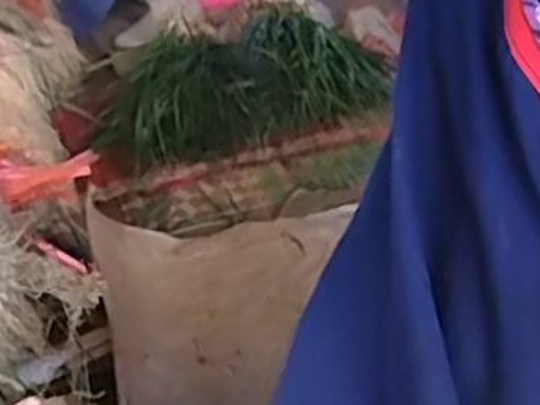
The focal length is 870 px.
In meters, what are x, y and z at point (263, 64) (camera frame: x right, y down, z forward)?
(-0.013, -0.287, 1.808)

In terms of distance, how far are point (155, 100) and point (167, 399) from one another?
2.495 feet

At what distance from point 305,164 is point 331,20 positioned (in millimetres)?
727

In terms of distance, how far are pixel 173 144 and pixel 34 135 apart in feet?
1.396

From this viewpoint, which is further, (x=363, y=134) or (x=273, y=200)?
(x=363, y=134)

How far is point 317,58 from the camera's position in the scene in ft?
5.753

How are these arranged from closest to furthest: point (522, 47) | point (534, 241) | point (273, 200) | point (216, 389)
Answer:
point (522, 47) → point (534, 241) → point (216, 389) → point (273, 200)

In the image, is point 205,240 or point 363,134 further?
point 363,134

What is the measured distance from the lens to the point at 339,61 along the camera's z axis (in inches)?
71.08

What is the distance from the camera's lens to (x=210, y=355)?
1147mm

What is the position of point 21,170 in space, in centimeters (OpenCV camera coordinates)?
(-30.7, -4.0, 111.4)

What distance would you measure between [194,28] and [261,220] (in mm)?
776

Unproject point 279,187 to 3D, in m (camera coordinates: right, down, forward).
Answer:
(0.018, -0.027, 1.523)

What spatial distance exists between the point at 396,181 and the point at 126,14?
2.105 metres

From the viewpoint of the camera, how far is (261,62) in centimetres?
181.3

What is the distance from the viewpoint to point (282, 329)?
3.912 feet

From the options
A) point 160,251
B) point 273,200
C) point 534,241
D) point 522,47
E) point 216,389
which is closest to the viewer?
point 522,47

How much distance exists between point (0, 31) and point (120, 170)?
33.5 centimetres

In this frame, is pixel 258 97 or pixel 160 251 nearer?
pixel 160 251

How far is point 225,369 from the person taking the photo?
112.6 cm

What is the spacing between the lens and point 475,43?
242 mm

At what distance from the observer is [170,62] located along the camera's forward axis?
70.08 inches

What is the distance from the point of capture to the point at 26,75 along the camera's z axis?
1.209 meters
